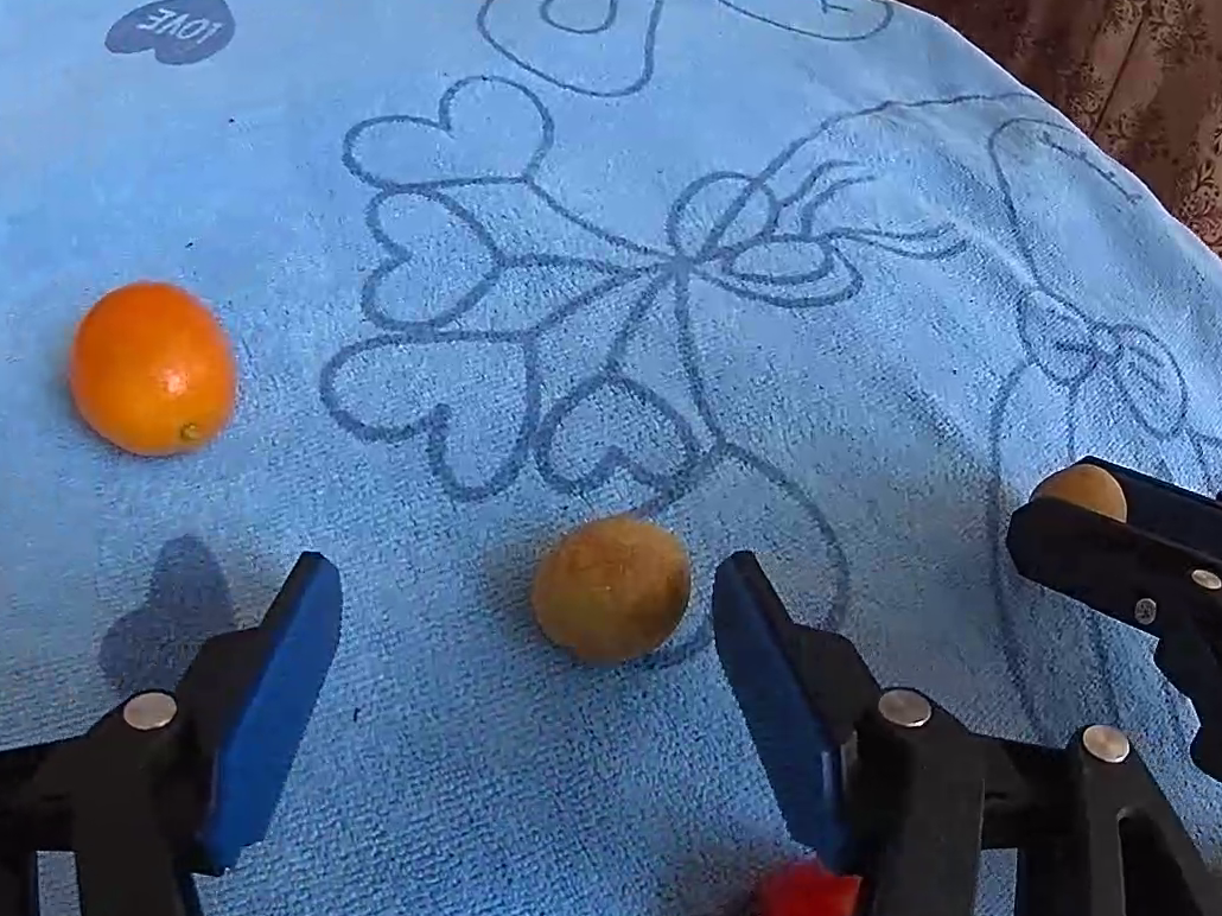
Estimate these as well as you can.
> From this photo, how wide is the brownish round fruit at (611,587)?
approximately 1.0 inches
> Q: distance between the orange at (150,362) and the brownish round fruit at (611,587)?
approximately 4.0 inches
